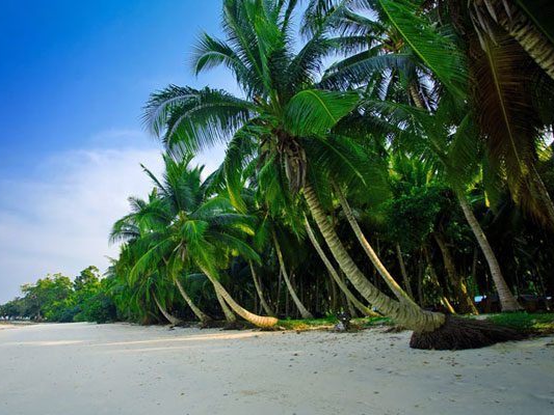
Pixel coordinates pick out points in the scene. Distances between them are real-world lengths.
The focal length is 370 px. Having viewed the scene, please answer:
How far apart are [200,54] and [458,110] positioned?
5.99m

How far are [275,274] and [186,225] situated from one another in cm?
1182

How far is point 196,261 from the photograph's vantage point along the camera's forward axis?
1581 centimetres

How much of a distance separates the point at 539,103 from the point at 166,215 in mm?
14383

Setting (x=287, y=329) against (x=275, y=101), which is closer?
(x=275, y=101)

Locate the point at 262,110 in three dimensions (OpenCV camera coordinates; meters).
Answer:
(-0.33, -2.15, 8.15)

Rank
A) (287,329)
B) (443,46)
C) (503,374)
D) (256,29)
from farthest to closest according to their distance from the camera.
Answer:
(287,329) → (256,29) → (443,46) → (503,374)

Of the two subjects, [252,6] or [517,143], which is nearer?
[517,143]

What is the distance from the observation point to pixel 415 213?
42.4 feet

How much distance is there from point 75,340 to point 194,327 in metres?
6.65

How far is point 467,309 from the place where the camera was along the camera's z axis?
45.5 feet

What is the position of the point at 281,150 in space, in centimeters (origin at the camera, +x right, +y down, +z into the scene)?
(8, -119, 774)

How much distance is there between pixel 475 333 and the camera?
21.7 feet

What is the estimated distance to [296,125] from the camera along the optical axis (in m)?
6.55

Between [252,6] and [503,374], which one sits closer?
[503,374]

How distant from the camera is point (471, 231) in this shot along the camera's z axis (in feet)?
50.1

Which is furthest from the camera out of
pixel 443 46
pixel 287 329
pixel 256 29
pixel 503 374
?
pixel 287 329

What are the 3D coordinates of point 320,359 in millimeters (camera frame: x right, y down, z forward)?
(787, 2761, 6690)

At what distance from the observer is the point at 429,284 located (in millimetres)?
23246

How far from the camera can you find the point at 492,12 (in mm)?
4321

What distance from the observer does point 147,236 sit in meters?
18.2

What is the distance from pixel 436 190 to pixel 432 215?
94cm

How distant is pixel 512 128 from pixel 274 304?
2370 cm
